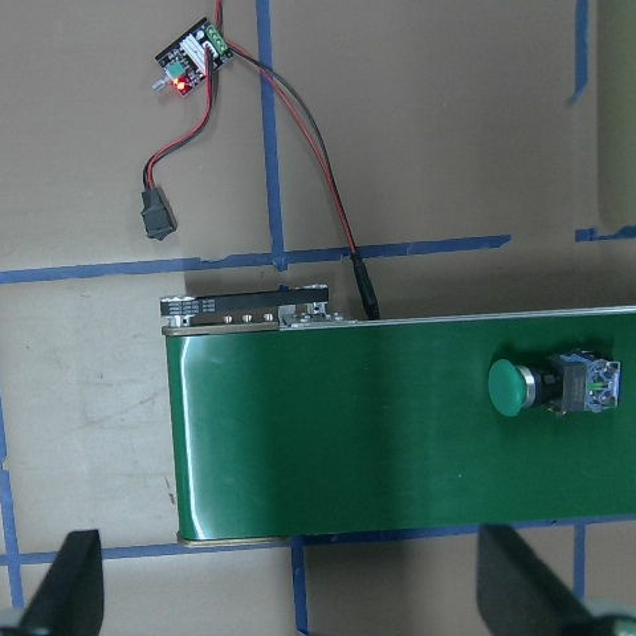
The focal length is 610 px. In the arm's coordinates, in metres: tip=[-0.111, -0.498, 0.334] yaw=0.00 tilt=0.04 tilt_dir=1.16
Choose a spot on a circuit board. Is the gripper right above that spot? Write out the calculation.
Circuit board: pixel (182, 58)
Going straight down, the gripper lands at: (252, 372)
Offset right in the picture ≈ -0.047 m
Offset up in the picture ≈ 0.232 m
Picture right, in the arm's axes = (cos(yaw), sin(yaw)) = (cos(0.00), sin(0.00)) = (1.000, 0.000)
Picture up, in the arm's axes = (-sin(yaw), cos(yaw)) = (0.000, 1.000)
Move = offset right * picture right + offset up * picture up = -0.047 * (1.000, 0.000) + 0.232 * (0.000, 1.000) = (-0.047, 0.232) m
New position = tip + move = (-0.111, -0.498) + (-0.047, 0.232) = (-0.158, -0.266) m
Distance to move = sqrt((-0.047)^2 + 0.232^2) = 0.237 m
Lined up (within 0.02 m)? 0.237 >= 0.02, so no
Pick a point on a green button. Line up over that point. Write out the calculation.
Green button: pixel (508, 387)
Going straight down, the gripper lands at: (252, 372)
Offset right in the picture ≈ 0.172 m
Offset up in the picture ≈ -0.012 m
Picture right, in the arm's axes = (cos(yaw), sin(yaw)) = (cos(0.00), sin(0.00)) = (1.000, 0.000)
Picture up, in the arm's axes = (-sin(yaw), cos(yaw)) = (0.000, 1.000)
Move = offset right * picture right + offset up * picture up = 0.172 * (1.000, 0.000) + (-0.012) * (0.000, 1.000) = (0.172, -0.012) m
New position = tip + move = (-0.111, -0.498) + (0.172, -0.012) = (0.061, -0.510) m
Distance to move = sqrt(0.172^2 + (-0.012)^2) = 0.172 m
Lined up already (within 0.02 m)? 0.172 >= 0.02, so no
